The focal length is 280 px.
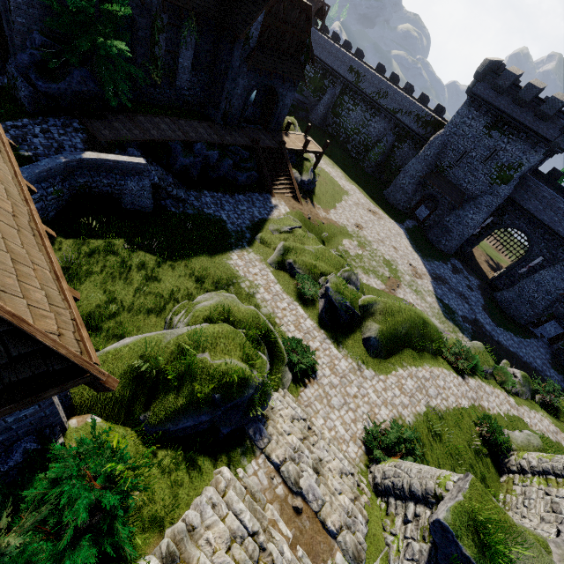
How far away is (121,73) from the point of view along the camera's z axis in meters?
15.7

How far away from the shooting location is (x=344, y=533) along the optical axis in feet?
26.1

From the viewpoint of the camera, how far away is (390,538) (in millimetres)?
8680

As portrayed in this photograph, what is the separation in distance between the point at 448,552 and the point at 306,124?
50766 mm

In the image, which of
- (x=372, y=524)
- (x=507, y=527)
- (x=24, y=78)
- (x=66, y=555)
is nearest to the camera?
(x=66, y=555)

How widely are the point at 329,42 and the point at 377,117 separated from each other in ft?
47.9

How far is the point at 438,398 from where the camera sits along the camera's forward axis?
49.4ft

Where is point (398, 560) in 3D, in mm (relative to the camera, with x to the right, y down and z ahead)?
(3345, 7965, 8078)

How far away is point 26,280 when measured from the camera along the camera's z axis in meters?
3.26

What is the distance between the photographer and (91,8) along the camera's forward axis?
13422mm

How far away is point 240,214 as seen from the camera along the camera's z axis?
19891 millimetres

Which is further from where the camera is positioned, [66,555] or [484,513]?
[484,513]

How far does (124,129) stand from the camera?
17141 millimetres

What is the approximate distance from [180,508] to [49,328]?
17.9 feet

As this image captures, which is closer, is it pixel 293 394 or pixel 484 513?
pixel 484 513

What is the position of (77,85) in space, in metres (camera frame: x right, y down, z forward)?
(-10.94, -10.47, 15.06)

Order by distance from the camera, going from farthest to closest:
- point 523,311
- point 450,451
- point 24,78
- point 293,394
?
point 523,311, point 24,78, point 450,451, point 293,394

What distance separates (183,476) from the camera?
676cm

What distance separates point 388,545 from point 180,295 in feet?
40.1

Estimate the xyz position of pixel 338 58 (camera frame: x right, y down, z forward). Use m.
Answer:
(8.74, -34.36, 43.38)

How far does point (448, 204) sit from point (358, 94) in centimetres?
2218

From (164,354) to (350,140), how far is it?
47816mm

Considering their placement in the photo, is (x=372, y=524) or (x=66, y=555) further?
(x=372, y=524)
